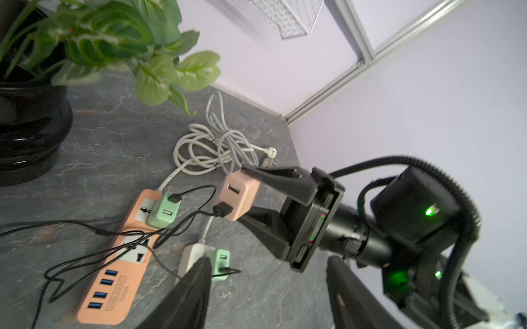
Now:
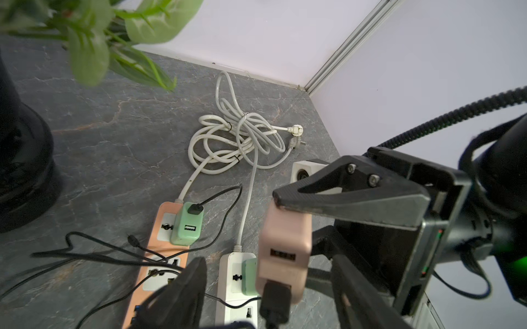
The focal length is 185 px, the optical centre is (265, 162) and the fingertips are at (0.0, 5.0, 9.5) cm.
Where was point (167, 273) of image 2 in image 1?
[139, 247]
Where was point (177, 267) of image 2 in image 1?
[146, 246]
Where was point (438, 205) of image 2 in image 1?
[327, 202]
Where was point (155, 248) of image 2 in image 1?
[132, 225]
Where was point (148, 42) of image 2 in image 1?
[183, 88]
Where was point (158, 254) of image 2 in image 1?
[137, 229]
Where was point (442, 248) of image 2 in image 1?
[325, 230]
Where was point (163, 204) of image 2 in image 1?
[144, 191]
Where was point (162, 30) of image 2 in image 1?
[192, 82]
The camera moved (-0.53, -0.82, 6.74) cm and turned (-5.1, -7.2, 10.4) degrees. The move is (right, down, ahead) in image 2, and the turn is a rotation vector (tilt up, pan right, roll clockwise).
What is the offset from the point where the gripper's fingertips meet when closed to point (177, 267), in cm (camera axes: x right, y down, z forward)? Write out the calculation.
In image 1: (146, 246)
Lens distortion: small
With the camera's turn undone = (146, 246) rotated by (5.1, 7.2, -10.4) degrees = (194, 238)
Parallax in y = 238 - 267 = -29 px
Pixels from centre = 238 - 162 = 76 px
Depth = (focal length * move down - pixels from centre * move ahead) / parallax = (185 * (-0.82) - 76 * 6.74) / (-29) = (-151.7 - 512.24) / (-29) = -663.94 / (-29) = 22.9 cm
Right of the camera ≈ -11.0 cm
Down from the camera ≈ 12.3 cm
From the fingertips = (right, down, depth) - fingertips = (-11.0, 12.3, 22.9) - (0.0, 5.0, 9.5) = (-11.0, 7.3, 13.4) cm
Would closing now pinch that exact spot? no
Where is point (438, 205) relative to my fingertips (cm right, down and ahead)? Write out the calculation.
In image 1: (327, 202)
Lens distortion: small
With the camera's turn undone = (327, 202) rotated by (5.1, 7.2, -10.4) degrees = (358, 172)
Parallax in x = 358 - 438 = -80 px
Pixels from centre = 358 - 265 = 93 px
Depth = (focal length * move right - pixels from centre * move ahead) / parallax = (185 * (-0.53) - 93 * 6.74) / (-80) = (-98.05 - 626.82) / (-80) = -724.87 / (-80) = 9.1 cm
Right of the camera = (x - centre x) * depth / focal length = (438 - 265) * 9.1 / 185 = 8.5 cm
Down from the camera = (y - centre y) * depth / focal length = (205 - 162) * 9.1 / 185 = 2.1 cm
From the fingertips = (right, down, depth) - fingertips = (8.5, 2.1, 9.1) - (0.0, 5.0, 9.5) = (8.5, -2.9, -0.4) cm
Would closing now pinch that exact spot? no
